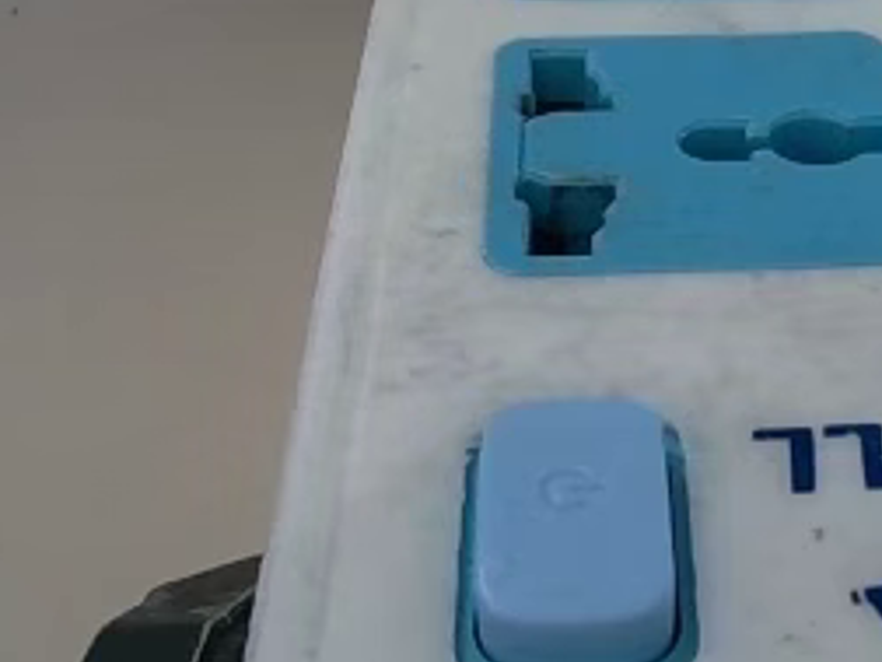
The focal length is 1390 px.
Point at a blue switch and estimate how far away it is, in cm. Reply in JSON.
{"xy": [575, 579], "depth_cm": 6.9}
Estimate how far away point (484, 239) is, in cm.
9.5
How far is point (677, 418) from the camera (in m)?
0.082
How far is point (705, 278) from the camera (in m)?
0.091
